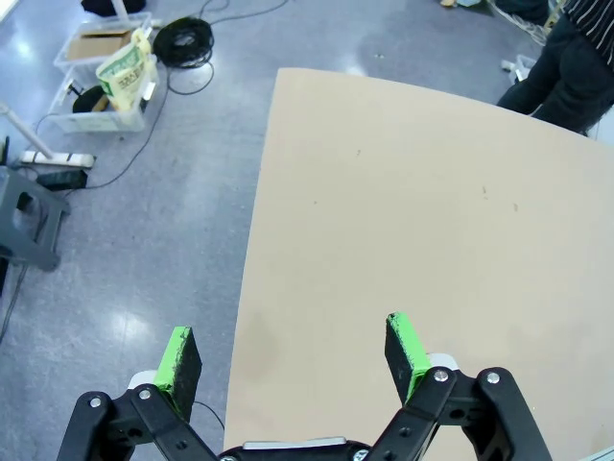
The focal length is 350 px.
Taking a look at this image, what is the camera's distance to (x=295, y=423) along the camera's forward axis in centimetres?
35.6

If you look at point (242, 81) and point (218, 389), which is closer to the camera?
point (218, 389)

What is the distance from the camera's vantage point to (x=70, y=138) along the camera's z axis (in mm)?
1450

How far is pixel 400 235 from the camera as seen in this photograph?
0.431 meters

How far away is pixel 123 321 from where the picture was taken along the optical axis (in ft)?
3.948

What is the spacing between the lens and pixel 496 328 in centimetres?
40.0

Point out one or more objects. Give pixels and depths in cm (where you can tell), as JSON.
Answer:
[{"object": "clear bin", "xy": [104, 84]}, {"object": "grey stool", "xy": [30, 226], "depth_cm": 130.9}]

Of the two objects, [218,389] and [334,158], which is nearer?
[334,158]

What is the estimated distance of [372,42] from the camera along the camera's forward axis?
66.67 inches

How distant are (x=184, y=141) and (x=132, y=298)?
2.343 ft

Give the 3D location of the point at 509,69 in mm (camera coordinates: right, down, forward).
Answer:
(1247, -1016, 1715)

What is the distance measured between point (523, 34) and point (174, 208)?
101.51 inches

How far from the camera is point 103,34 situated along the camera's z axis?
147.0 centimetres

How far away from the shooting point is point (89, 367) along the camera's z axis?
3.720ft

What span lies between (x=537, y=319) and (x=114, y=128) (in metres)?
1.738

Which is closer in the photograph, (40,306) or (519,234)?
(519,234)

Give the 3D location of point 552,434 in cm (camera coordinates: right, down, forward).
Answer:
(35.9, 29.2, 35.6)

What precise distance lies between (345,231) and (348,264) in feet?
0.136
